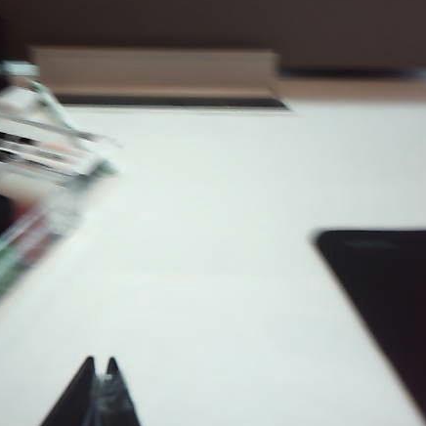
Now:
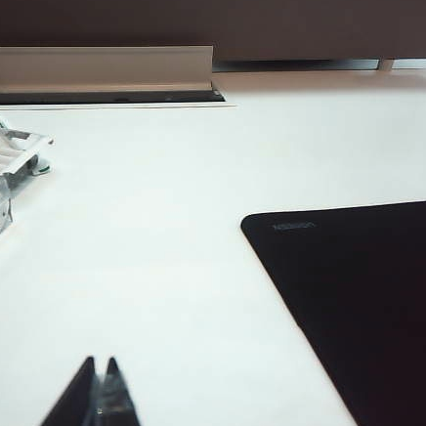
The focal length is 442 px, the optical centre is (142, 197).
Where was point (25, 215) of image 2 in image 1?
[94, 215]
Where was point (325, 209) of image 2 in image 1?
[404, 227]
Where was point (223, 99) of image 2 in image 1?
[286, 107]
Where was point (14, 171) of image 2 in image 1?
[83, 172]
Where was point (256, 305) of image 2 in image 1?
[331, 323]
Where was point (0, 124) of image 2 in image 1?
[69, 126]
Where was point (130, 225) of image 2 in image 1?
[197, 231]
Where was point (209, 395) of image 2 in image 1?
[284, 412]
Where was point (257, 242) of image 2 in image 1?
[334, 258]
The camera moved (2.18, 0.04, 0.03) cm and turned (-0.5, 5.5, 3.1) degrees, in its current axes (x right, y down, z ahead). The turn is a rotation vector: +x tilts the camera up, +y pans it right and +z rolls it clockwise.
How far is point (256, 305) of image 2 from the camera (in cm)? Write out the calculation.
Match in image 1: (331, 323)
Lens distortion: small
With the camera's turn undone = (331, 323) rotated by (0.5, -5.5, -3.1) degrees = (288, 306)
Disparity in x = 288 - 256 = 32 px
Pixels from centre = 288 - 142 = 146 px
Depth = (focal length · move right - pixels from centre · move ahead) / disparity = (442 · 2.18 - 146 · 0.03) / 32 = (963.56 - 4.38) / 32 = 959.18 / 32 = 30.0 cm
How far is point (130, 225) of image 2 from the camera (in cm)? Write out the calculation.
Match in image 1: (197, 231)
Lens distortion: small
With the camera's turn undone = (197, 231) rotated by (0.5, -5.5, -3.1) degrees = (156, 225)
Disparity in x = 156 - 130 = 26 px
Pixels from centre = 156 - 142 = 14 px
Depth = (focal length · move right - pixels from centre · move ahead) / disparity = (442 · 2.18 - 14 · 0.03) / 26 = (963.56 - 0.42) / 26 = 963.14 / 26 = 37.0 cm
